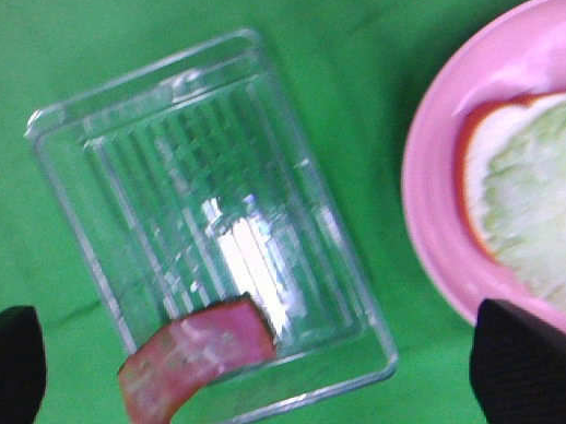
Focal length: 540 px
The gripper is lined up with the bacon once it moves 3.4 centimeters left and 13.6 centimeters down.
Measured along the approach axis, the fingertips are short of the bacon by 17.2 centimeters.
